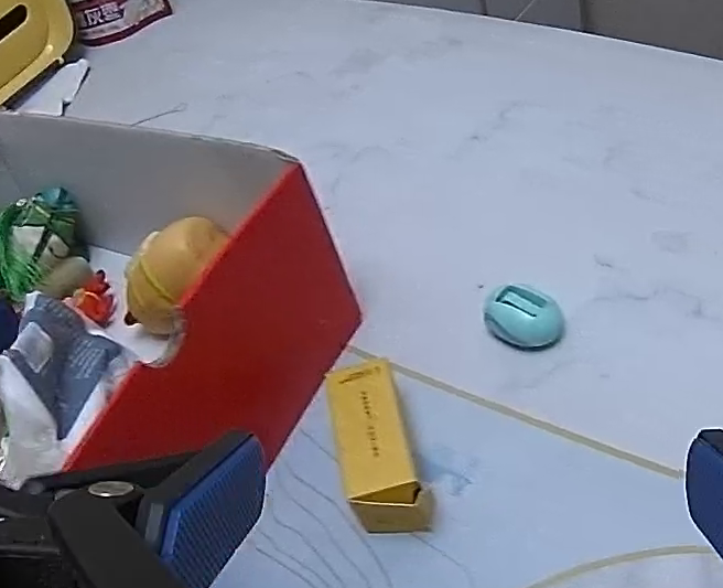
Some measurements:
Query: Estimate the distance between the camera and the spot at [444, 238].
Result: 47.1 cm, roughly.
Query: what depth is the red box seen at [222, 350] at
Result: That's 34.9 cm.
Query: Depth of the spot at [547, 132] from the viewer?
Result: 51.0 cm or so.
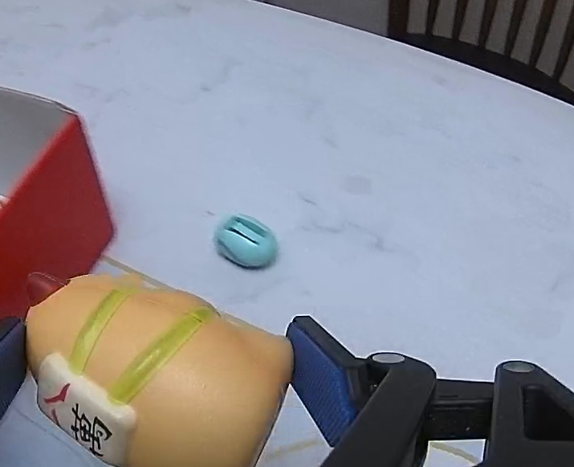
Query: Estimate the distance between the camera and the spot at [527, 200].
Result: 42.3 cm, roughly.
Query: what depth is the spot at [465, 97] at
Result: That's 48.6 cm.
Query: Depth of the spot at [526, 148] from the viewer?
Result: 45.3 cm or so.
